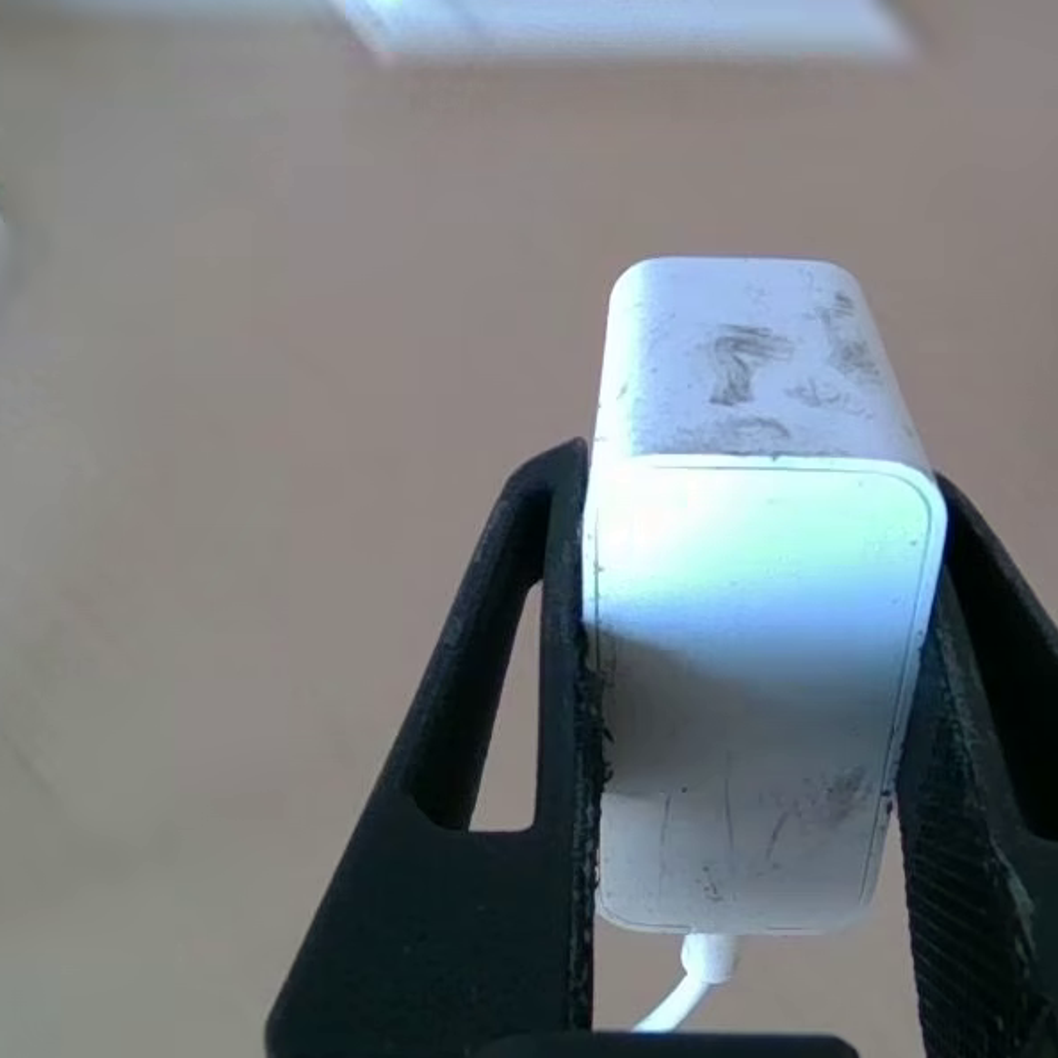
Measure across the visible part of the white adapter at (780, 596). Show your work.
Real span ≈ 3.0 cm
Opposite edges: (585, 596), (932, 596)
Span in the image = 932 − 585 = 347 px
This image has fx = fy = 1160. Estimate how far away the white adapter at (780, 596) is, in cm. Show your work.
Depth = focal length × real span / span in the image = 1160 × 3.0 / 347 = 10.0 cm
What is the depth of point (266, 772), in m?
0.265
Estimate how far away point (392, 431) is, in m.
0.292
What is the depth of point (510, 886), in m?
0.076
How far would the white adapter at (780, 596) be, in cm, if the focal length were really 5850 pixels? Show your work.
Depth = focal length × real span / span in the image = 5850 × 3.0 / 347 = 50.6 cm
